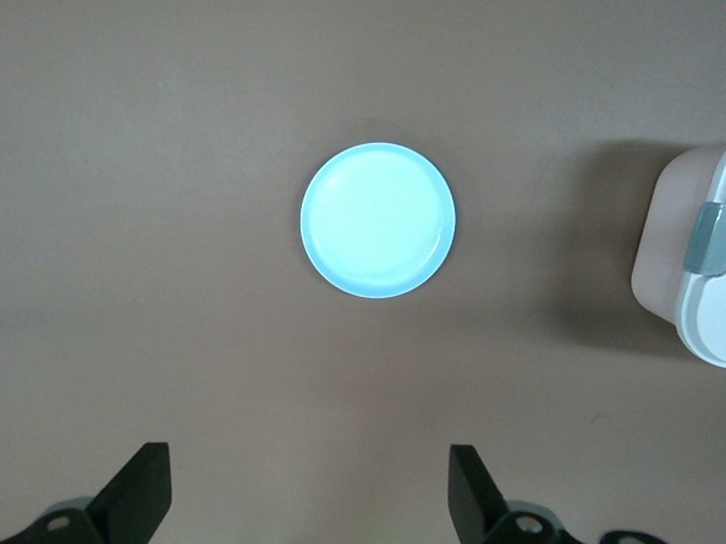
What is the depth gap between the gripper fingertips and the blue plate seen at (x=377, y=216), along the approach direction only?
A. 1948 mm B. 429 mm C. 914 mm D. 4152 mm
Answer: B
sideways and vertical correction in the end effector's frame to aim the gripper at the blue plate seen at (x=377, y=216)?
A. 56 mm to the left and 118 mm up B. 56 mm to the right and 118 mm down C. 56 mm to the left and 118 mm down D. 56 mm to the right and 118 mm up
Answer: D
